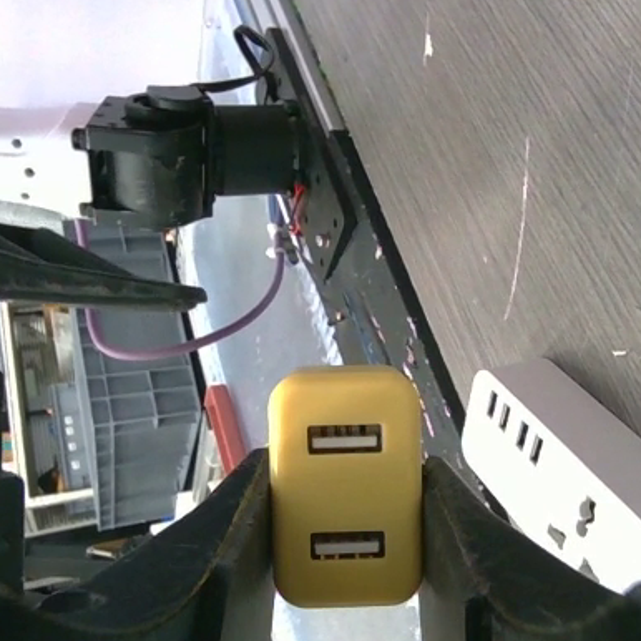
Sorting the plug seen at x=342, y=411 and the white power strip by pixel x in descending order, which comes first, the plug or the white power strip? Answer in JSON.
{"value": "the white power strip"}
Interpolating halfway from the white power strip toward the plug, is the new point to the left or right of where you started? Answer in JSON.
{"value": "left"}
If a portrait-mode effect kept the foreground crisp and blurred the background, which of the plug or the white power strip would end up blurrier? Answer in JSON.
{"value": "the white power strip"}
